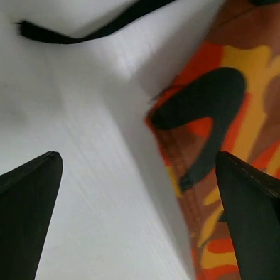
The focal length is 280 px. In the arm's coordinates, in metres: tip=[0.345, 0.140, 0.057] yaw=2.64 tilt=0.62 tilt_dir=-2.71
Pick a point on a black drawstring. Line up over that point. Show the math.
Black drawstring: pixel (126, 11)
Where the gripper would land: (113, 126)
Error right in the image ~ 0.011 m
Error up in the image ~ 0.072 m
Image right, in the arm's axes = (cos(yaw), sin(yaw)) = (cos(2.64), sin(2.64)) = (-0.877, 0.481)
Image up, in the arm's axes = (-sin(yaw), cos(yaw)) = (-0.481, -0.877)
Move = error right * image right + error up * image up = 0.011 * (-0.877, 0.481) + 0.072 * (-0.481, -0.877) = (-0.044, -0.058) m
Target = tip + move = (0.345, 0.140) + (-0.044, -0.058) = (0.301, 0.082) m
Distance to move = sqrt((-0.044)**2 + (-0.058)**2) = 0.073 m
Lined up before moving (within 0.02 m)? 0.073 >= 0.02, so no
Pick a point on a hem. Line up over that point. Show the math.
Hem: pixel (253, 130)
Where the gripper would land: (113, 126)
Error right in the image ~ 0.111 m
Error up in the image ~ -0.018 m
Image right, in the arm's axes = (cos(yaw), sin(yaw)) = (cos(2.64), sin(2.64)) = (-0.877, 0.481)
Image up, in the arm's axes = (-sin(yaw), cos(yaw)) = (-0.481, -0.877)
Move = error right * image right + error up * image up = 0.111 * (-0.877, 0.481) + (-0.018) * (-0.481, -0.877) = (-0.089, 0.069) m
Target = tip + move = (0.345, 0.140) + (-0.089, 0.069) = (0.256, 0.209) m
Distance to move = sqrt((-0.089)**2 + 0.069**2) = 0.113 m
Lined up before moving (within 0.02 m)? 0.113 >= 0.02, so no
